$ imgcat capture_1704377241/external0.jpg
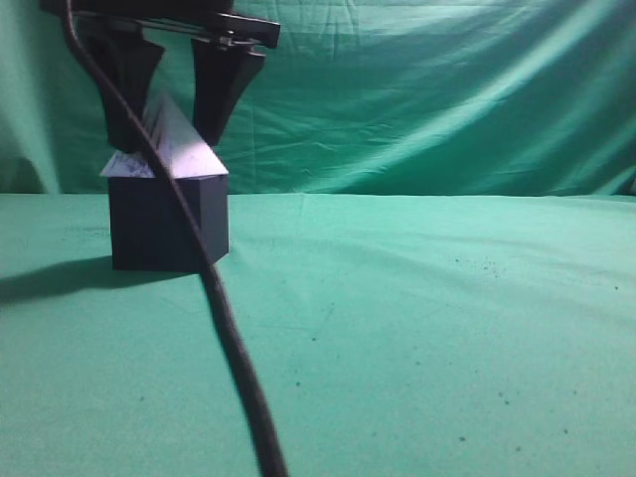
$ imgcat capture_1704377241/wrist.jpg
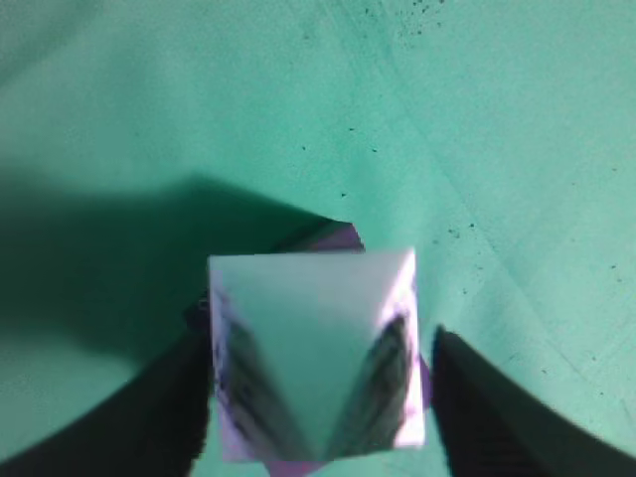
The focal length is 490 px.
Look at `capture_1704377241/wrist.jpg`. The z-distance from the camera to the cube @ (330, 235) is 14.2 cm.
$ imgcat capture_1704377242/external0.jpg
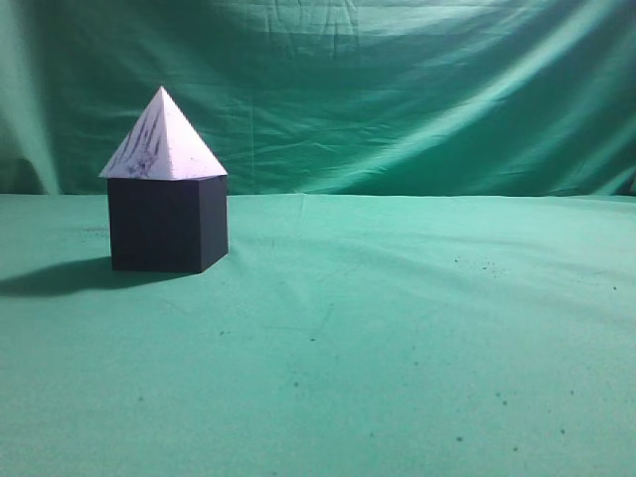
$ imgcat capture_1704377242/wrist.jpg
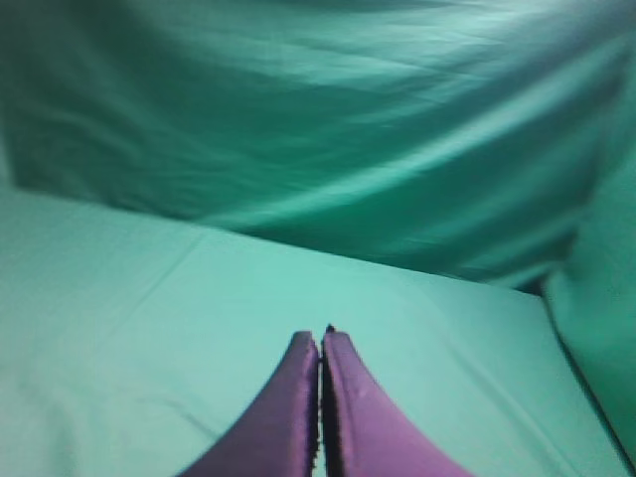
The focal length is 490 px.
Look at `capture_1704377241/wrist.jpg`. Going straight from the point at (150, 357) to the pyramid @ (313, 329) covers 12.6 cm.
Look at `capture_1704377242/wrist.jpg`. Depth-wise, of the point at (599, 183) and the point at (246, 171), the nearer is the point at (599, 183).
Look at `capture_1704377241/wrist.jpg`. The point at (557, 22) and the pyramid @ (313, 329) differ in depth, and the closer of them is the pyramid @ (313, 329).
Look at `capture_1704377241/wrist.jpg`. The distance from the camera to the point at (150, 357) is 20.3 cm.
